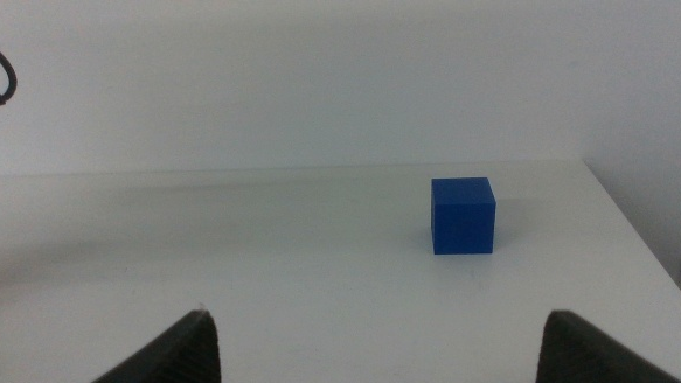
- If the gripper moves 10 centimetres in the direction it points, is it still short of the blue cube located at 463,200, or not? (Y/N)
= Y.
- You're trying to reach the blue cube located at 463,200. Move left or right?
= right
